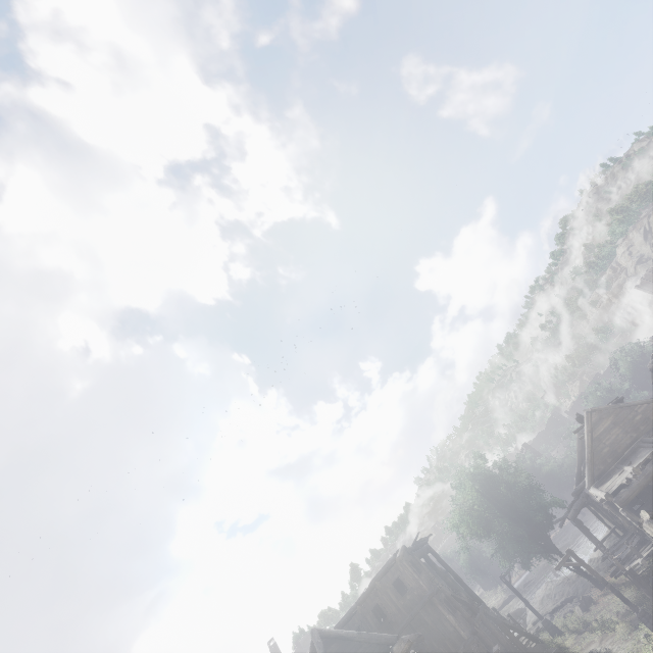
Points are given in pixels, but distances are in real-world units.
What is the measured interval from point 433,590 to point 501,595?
52479mm

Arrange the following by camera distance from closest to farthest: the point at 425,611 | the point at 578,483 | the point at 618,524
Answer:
the point at 425,611
the point at 618,524
the point at 578,483

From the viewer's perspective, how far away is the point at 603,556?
75.2 feet

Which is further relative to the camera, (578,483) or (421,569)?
(578,483)

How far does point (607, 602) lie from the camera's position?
2419 centimetres

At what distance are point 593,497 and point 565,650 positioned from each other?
10.2 metres

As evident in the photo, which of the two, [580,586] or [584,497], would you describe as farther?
[580,586]

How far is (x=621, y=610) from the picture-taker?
21750 millimetres

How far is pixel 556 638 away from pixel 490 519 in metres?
8.29

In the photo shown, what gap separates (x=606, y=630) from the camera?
20562 mm

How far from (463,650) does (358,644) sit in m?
6.34

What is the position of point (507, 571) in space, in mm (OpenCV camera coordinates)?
(15427, 20903, 27812)

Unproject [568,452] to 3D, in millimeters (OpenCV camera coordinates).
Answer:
(45691, 23759, 61562)

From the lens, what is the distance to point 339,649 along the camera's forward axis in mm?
18578

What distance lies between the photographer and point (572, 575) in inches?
1298

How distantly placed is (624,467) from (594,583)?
1473 cm

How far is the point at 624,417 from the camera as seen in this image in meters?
22.2

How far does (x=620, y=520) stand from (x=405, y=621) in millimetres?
15416

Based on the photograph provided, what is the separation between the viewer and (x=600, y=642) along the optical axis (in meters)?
20.2

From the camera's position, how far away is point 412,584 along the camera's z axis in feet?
71.8

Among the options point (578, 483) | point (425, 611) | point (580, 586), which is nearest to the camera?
point (425, 611)

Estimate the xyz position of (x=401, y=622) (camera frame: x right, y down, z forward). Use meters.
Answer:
(4.92, 19.45, 21.42)

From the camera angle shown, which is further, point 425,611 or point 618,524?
point 618,524
